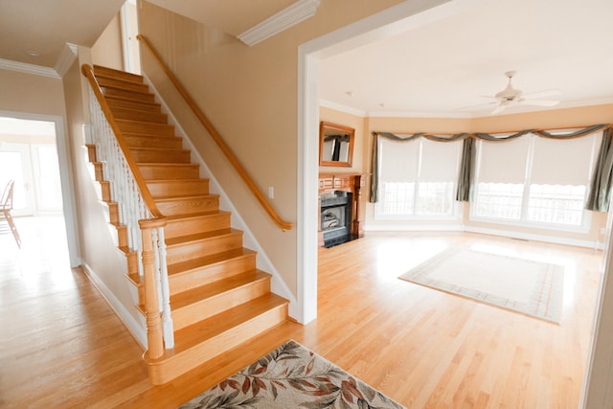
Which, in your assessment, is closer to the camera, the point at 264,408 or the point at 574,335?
the point at 264,408

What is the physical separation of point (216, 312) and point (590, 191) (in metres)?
6.58

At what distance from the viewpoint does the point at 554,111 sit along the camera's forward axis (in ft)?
17.2

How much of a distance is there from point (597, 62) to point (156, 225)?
5.04 m

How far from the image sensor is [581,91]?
4426 millimetres

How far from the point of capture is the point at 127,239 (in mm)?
2367

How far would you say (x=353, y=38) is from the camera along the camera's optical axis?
190cm

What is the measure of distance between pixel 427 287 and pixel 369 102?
3.64 m

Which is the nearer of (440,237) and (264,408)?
(264,408)

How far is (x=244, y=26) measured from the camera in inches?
94.7

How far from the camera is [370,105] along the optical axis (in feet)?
18.3

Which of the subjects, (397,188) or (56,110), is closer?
(56,110)

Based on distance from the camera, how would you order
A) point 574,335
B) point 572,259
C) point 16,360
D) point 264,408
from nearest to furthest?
point 264,408 → point 16,360 → point 574,335 → point 572,259

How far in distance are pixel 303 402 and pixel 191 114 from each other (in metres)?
3.47

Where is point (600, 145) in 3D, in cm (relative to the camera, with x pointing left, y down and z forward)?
(-521, -105, 482)

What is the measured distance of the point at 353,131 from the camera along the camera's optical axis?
583 centimetres

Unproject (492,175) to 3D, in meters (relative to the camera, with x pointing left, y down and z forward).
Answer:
(-4.07, -0.63, 5.93)

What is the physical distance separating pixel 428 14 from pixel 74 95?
392 centimetres

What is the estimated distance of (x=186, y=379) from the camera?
73.3 inches

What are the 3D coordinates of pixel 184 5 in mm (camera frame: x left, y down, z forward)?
(932, -1520, 2070)

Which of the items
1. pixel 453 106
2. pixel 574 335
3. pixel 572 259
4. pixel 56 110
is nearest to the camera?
pixel 574 335

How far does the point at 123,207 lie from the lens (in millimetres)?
2414

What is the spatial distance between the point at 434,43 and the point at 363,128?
133 inches
